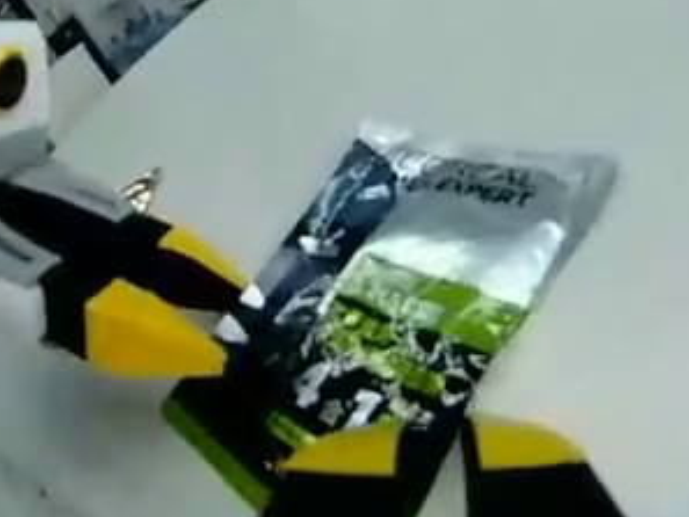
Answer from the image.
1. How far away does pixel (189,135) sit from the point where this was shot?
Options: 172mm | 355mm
355mm
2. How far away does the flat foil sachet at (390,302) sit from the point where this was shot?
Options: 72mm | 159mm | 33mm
159mm
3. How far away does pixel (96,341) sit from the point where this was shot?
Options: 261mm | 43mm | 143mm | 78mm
143mm
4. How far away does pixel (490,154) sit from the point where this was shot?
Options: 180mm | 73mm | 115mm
180mm
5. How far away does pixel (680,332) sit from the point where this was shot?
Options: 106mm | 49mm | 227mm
106mm
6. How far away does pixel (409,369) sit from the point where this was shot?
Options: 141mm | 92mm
141mm
